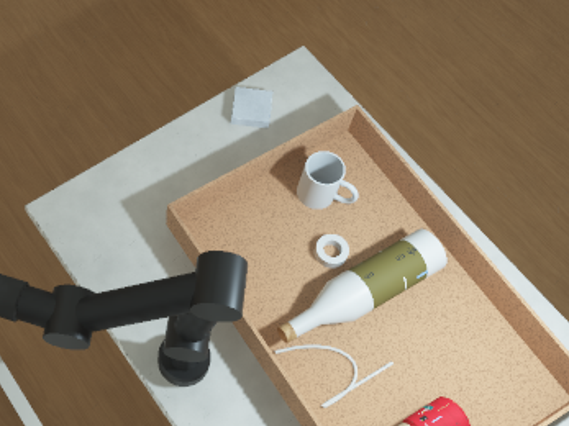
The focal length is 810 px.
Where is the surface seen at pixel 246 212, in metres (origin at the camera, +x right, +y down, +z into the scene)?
(-0.069, -0.001, 1.455)

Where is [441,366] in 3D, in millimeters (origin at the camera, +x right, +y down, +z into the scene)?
(248, 249, 1382)

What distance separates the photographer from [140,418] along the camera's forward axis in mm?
1867

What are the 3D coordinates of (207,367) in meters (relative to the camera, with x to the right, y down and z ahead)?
(-0.123, 0.247, 1.284)

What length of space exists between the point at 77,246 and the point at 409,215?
589mm

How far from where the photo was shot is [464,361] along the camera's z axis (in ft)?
4.569

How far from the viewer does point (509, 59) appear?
99.04 inches

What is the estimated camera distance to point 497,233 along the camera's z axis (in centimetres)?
224.4

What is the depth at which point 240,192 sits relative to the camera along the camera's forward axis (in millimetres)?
1471

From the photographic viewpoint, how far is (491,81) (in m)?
2.471

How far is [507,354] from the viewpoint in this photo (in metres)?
1.410

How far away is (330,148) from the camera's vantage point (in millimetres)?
1542

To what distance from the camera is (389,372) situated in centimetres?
136.2
